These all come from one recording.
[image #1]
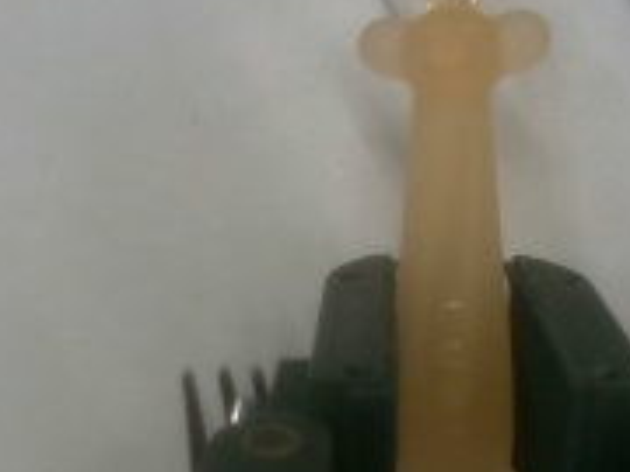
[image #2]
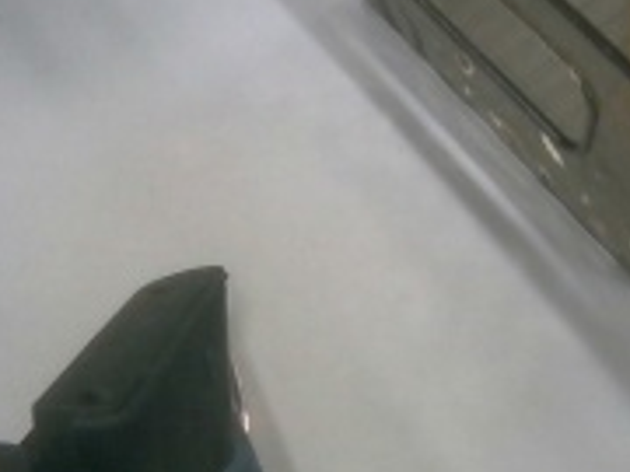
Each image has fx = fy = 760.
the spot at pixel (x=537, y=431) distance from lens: 20 cm
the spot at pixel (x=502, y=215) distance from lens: 23 cm
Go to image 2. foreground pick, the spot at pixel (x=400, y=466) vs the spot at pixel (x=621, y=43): The spot at pixel (x=400, y=466)
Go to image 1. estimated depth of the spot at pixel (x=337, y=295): 9 cm
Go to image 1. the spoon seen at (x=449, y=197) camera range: 9 cm
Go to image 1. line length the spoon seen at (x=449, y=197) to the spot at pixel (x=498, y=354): 2 cm
